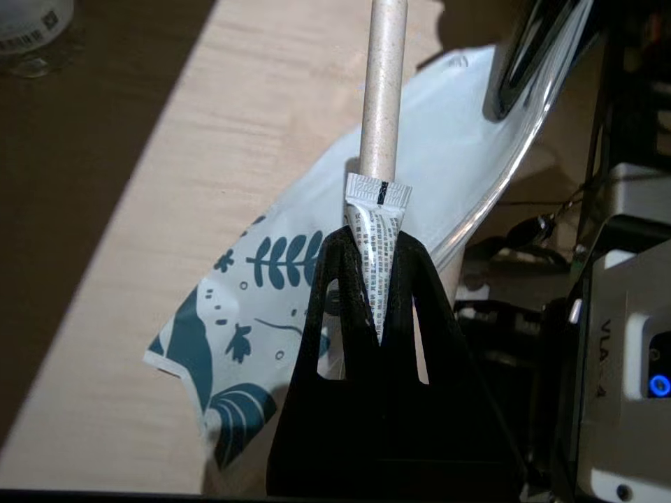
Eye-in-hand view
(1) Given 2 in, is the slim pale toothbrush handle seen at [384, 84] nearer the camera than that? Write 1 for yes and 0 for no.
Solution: 0
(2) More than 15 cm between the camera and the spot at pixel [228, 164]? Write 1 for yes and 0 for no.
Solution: 1
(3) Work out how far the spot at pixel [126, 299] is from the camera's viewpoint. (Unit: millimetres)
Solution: That's 248 mm.
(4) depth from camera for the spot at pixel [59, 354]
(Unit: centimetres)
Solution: Its depth is about 23.6 cm.
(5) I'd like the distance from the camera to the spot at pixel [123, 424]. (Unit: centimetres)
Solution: Approximately 22.7 cm.
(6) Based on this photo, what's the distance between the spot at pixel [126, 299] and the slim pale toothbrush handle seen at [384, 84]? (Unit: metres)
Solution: Best guess: 0.193 m.
